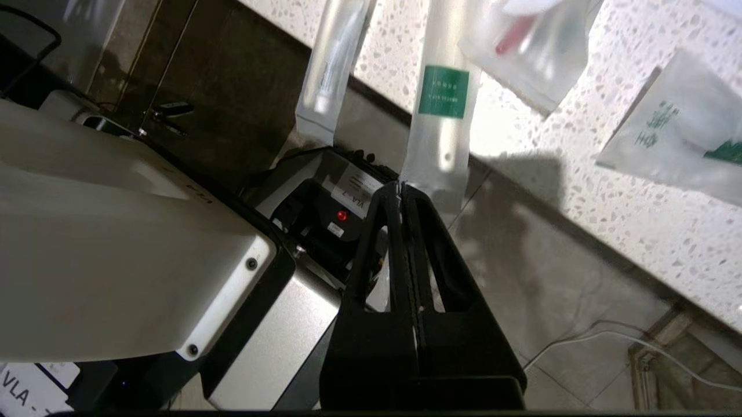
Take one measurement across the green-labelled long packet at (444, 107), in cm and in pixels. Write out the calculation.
Physical span ≈ 3.6 cm
Edges: (416, 102), (473, 112)
Span in pixels = sqrt((473 - 416)^2 + (112 - 102)^2) = 58 px
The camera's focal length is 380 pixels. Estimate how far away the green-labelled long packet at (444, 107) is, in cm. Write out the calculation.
Distance = focal length * physical span / span in pixels = 380 * 3.6 / 58 = 23.6 cm
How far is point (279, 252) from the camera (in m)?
0.35
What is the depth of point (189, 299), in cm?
30.7
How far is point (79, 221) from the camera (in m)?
0.18
